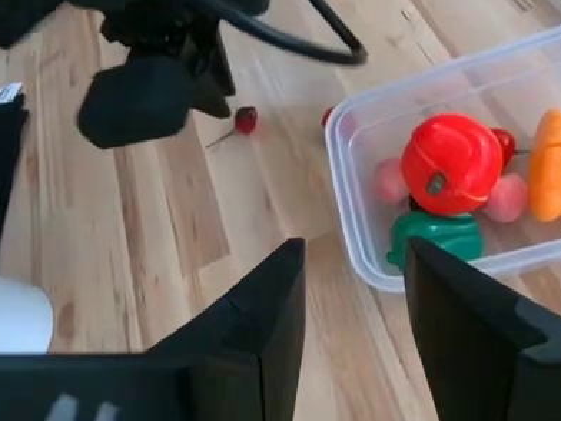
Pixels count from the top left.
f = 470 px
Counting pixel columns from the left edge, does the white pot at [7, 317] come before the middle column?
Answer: yes
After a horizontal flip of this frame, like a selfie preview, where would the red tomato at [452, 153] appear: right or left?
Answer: left
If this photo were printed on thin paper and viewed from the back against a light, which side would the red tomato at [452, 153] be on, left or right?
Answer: left
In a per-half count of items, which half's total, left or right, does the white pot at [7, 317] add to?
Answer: left
